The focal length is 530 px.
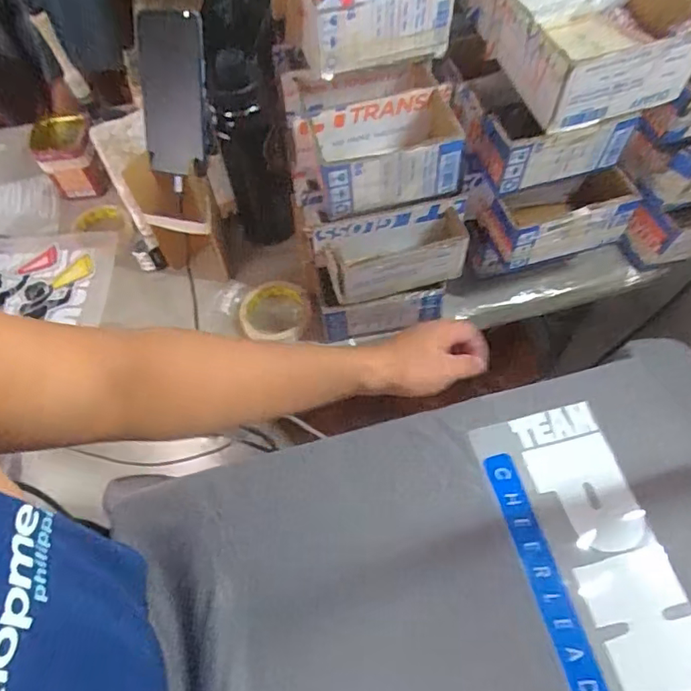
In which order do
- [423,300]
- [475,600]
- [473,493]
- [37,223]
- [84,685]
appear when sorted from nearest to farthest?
[84,685] < [475,600] < [473,493] < [423,300] < [37,223]

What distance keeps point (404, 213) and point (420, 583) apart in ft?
1.291

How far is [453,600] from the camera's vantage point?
0.428 meters

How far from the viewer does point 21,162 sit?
1015 millimetres

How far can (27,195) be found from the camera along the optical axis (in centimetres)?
90.7

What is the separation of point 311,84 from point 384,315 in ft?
0.959

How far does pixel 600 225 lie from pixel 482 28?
0.882 feet

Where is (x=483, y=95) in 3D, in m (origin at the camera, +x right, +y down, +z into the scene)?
(0.166, -0.300, 0.637)

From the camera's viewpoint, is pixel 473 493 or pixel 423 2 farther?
pixel 423 2

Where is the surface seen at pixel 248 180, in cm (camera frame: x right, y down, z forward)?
(-13.2, -22.5, 72.0)

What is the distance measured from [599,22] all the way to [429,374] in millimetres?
450

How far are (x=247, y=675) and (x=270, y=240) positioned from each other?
0.577m

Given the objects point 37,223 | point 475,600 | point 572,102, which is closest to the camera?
point 475,600

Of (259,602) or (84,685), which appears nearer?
(84,685)

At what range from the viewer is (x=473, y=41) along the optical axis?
63.3cm

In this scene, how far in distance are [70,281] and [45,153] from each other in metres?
0.212

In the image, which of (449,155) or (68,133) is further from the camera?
(68,133)

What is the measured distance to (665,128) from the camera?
1.945 ft

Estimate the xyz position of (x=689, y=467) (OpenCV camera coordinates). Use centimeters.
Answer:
(30.9, 10.9, 47.6)

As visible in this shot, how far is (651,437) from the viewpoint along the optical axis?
488mm

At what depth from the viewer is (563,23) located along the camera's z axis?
0.585 m

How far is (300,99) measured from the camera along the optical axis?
2.119 ft

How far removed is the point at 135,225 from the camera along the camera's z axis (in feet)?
2.696
